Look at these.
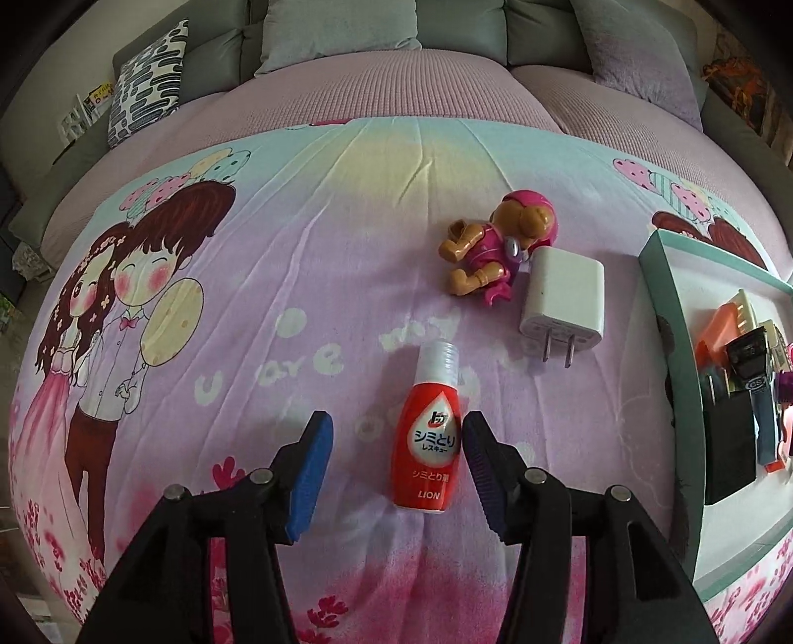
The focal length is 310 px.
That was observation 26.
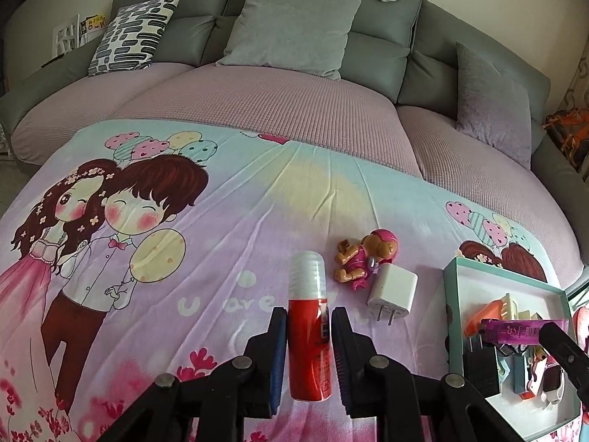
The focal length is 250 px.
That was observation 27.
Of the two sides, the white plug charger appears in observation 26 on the right.
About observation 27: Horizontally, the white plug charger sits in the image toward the right.
